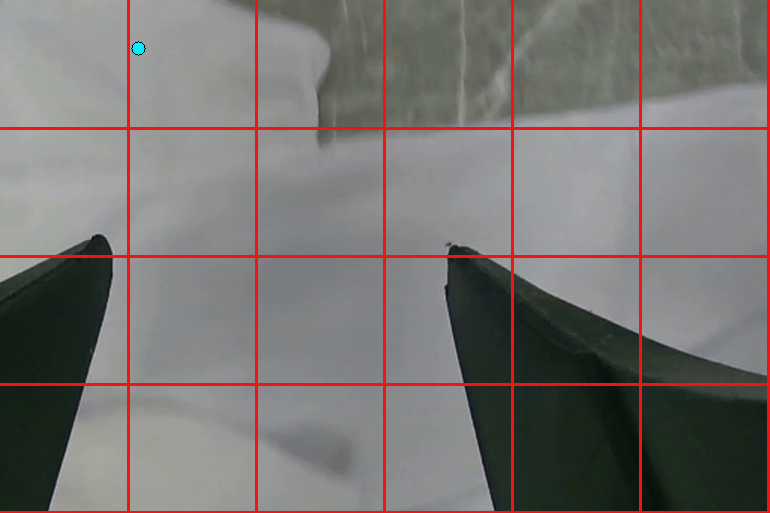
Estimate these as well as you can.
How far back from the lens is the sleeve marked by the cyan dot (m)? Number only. 0.292
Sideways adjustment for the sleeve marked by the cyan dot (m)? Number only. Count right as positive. -0.076
